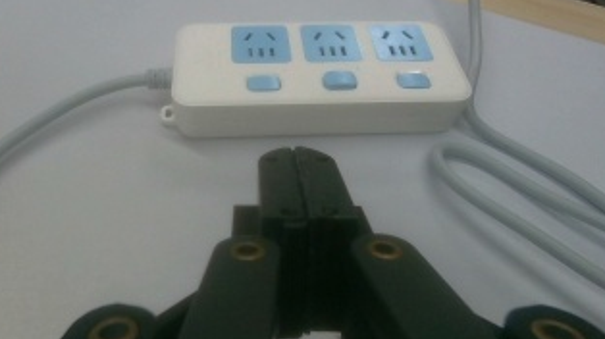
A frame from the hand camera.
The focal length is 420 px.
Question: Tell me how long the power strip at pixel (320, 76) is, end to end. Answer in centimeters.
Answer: 16.4

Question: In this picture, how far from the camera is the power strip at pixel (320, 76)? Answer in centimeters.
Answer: 23.4

